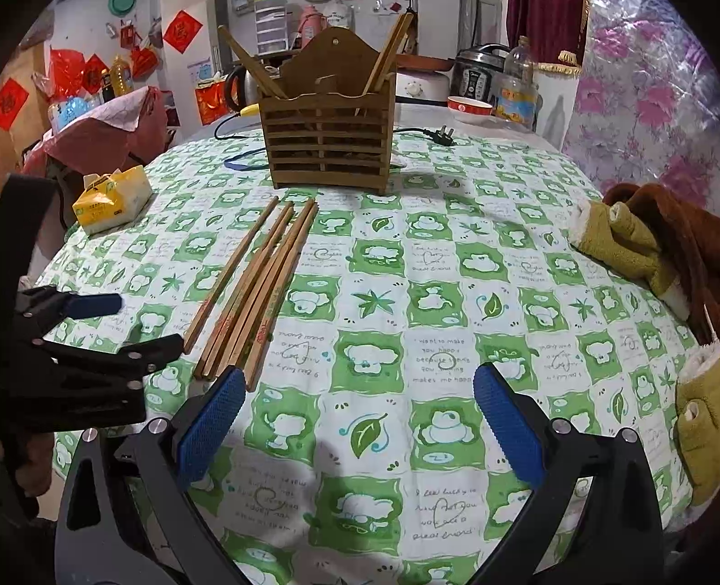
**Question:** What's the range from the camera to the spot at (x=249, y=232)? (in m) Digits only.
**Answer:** 0.254

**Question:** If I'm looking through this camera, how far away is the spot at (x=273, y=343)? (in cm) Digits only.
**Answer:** 17.9

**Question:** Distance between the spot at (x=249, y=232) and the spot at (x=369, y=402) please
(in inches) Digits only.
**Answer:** 7.7

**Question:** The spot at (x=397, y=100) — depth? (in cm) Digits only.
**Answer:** 70.6

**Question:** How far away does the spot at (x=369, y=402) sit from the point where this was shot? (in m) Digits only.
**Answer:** 0.152

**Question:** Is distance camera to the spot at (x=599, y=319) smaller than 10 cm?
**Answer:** No

